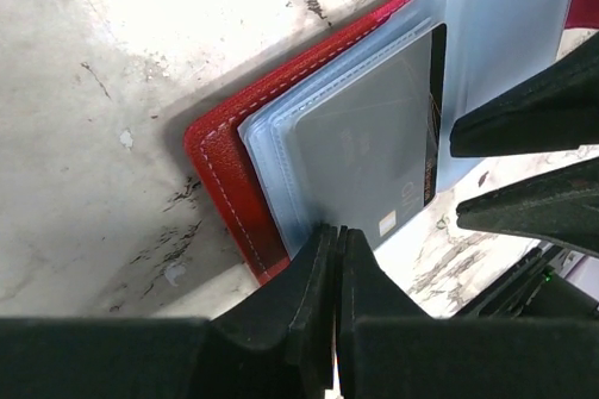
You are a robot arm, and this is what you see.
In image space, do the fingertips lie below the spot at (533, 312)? no
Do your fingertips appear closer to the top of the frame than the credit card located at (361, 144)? no
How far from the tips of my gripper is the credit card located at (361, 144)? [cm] ~3.1 cm
